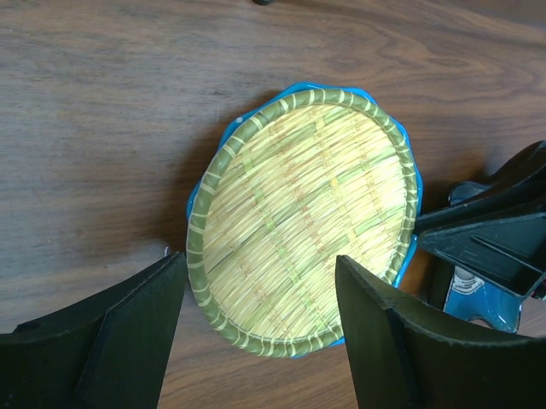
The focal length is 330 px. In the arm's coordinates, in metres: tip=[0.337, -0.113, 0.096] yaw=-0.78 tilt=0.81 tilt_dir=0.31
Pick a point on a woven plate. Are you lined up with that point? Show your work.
Woven plate: pixel (303, 213)
Spot straight below the gripper: (229, 240)
Offset right in the image ≈ 0.054 m
Offset up in the image ≈ 0.010 m
Image right, in the arm's axes = (cos(yaw), sin(yaw)) = (cos(-0.78), sin(-0.78)) = (0.711, -0.703)
Image up, in the arm's axes = (-sin(yaw), cos(yaw)) = (0.703, 0.711)
Move = offset right × image right + offset up × image up = 0.054 × (0.711, -0.703) + 0.010 × (0.703, 0.711) = (0.045, -0.031) m
Goal = tip + move = (0.337, -0.113) + (0.045, -0.031) = (0.382, -0.144) m
Distance to move = √(0.045² + (-0.031)²) = 0.055 m
Lined up (within 0.02 m)? 0.055 ≥ 0.02, so no
